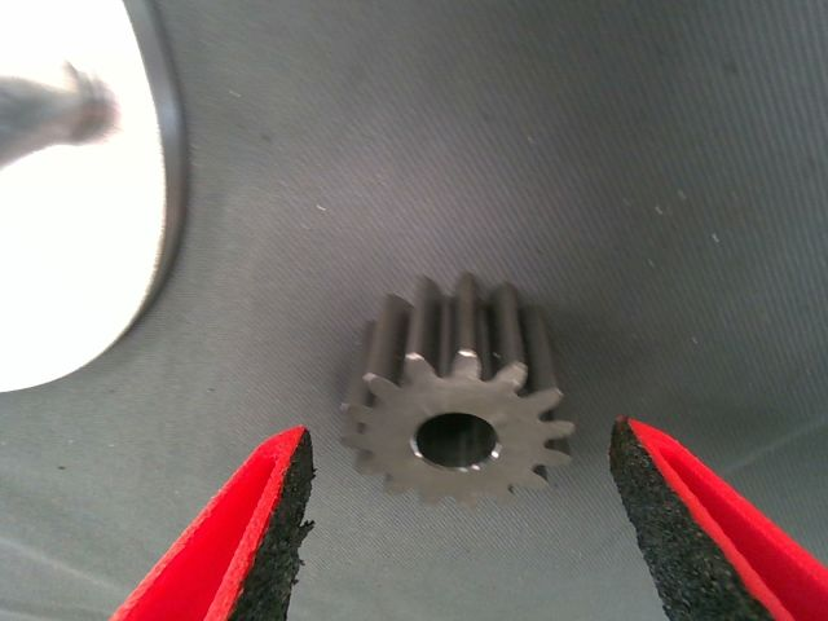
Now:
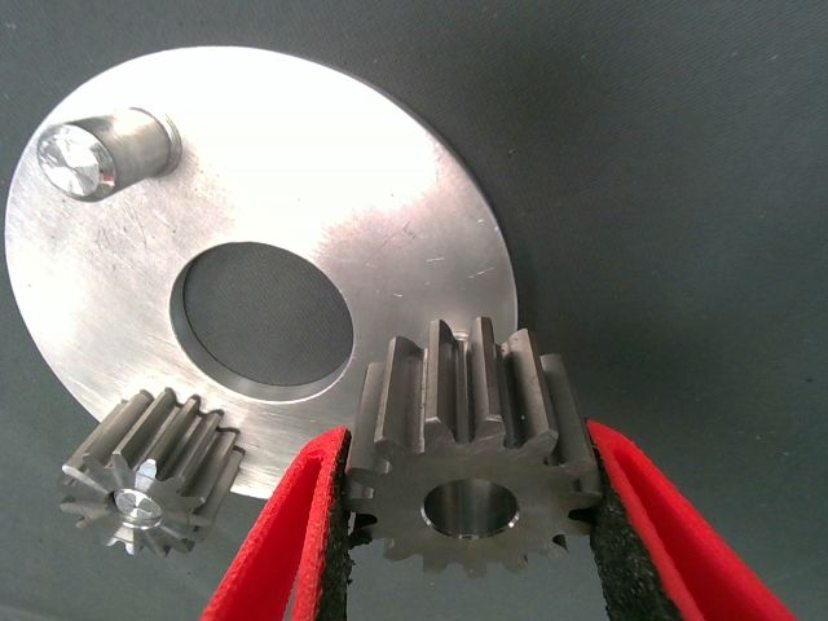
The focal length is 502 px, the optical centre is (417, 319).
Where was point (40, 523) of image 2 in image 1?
out of view
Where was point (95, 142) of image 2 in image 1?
out of view
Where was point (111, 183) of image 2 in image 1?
out of view
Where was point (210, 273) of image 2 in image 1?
out of view
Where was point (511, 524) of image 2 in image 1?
on the gripper
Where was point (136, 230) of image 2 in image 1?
out of view
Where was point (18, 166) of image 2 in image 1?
out of view
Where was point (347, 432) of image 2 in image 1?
on the gripper
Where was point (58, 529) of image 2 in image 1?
out of view
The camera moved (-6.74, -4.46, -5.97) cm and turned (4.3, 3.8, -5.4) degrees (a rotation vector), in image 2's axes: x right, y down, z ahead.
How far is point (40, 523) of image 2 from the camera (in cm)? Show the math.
In image 1: out of view, so can't triangulate
Estimated depth ≈ 19.3 cm
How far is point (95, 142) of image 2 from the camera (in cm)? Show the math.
In image 1: out of view, so can't triangulate
Estimated depth ≈ 9.1 cm
